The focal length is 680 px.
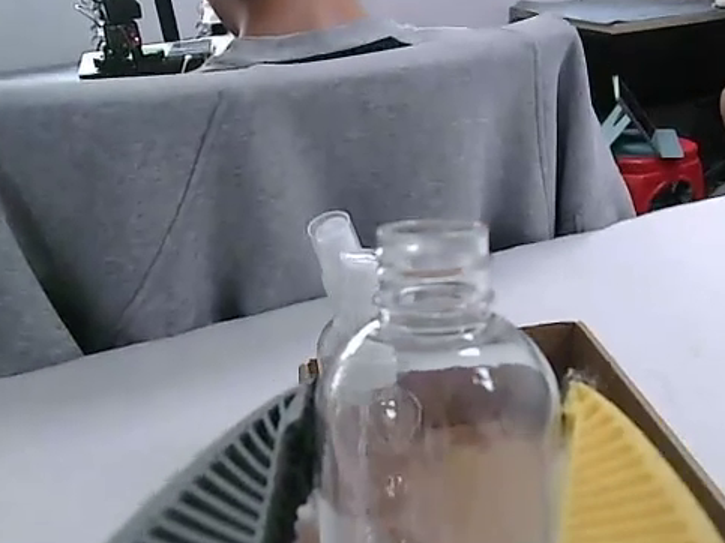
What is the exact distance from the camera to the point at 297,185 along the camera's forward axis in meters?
0.482

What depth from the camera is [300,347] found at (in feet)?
1.505

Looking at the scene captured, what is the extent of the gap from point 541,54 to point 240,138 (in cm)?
22.4

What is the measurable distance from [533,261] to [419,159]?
0.124m

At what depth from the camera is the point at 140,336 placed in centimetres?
51.3

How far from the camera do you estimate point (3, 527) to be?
35.5cm

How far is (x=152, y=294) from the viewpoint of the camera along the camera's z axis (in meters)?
0.499

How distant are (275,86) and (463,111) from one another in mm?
134

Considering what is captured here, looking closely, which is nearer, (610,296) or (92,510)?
(92,510)

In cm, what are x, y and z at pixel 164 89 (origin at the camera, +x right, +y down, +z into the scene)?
(-12.7, -11.7, 44.4)

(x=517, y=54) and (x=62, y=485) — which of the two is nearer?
(x=62, y=485)

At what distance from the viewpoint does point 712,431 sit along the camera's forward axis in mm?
338

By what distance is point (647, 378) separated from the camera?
38.2cm

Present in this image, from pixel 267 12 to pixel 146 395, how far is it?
1.036 ft

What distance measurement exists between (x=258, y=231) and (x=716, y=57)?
1821 millimetres

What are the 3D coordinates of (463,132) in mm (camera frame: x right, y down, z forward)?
(73, -101, 490)

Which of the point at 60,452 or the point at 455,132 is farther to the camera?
the point at 455,132

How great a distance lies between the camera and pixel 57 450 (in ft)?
1.327

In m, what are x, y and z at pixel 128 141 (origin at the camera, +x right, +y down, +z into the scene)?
(-0.152, -0.084, 0.450)

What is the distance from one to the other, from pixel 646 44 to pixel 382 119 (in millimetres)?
1642

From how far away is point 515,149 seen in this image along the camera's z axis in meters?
0.511
